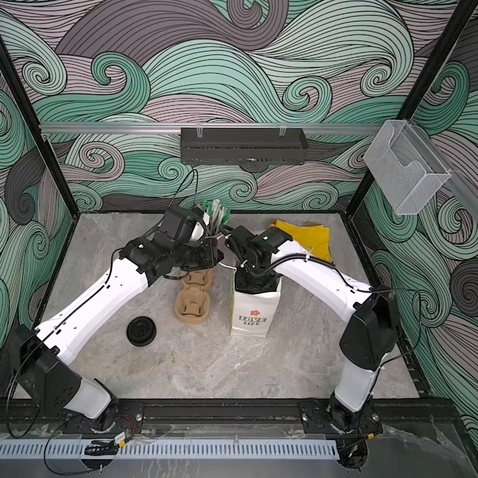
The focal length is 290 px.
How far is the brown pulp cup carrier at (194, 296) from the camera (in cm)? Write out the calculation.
Edge pixels: (177, 295), (211, 297)
Actual size: about 11.0 cm
Size in pixels = sqrt((211 - 177)^2 + (297 - 295)^2) = 34 px
Depth = focal length * actual size / size in pixels = 290 * 11.0 / 34 = 93.8 cm
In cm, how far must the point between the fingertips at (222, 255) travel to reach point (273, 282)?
14.2
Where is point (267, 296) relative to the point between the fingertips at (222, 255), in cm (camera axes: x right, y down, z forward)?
10.4, 9.3, -4.8
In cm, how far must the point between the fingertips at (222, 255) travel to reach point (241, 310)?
16.4
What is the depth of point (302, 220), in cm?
120.5
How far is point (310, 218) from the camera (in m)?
1.220
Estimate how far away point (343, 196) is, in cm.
121.2
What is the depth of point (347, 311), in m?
0.482
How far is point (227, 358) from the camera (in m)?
0.849
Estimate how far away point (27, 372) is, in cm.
44.3
